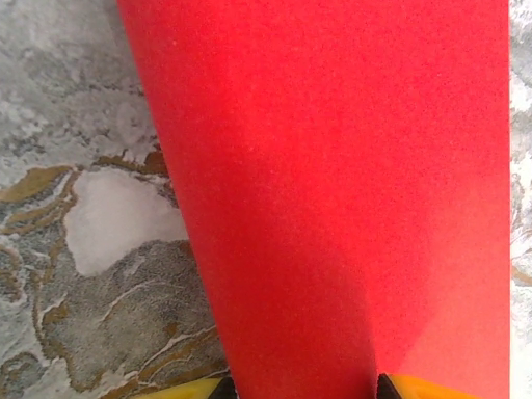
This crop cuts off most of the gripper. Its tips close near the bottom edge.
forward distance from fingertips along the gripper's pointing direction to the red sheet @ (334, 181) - 0.4 inches
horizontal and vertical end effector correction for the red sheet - Right: 0.2 inches, up: 1.9 inches
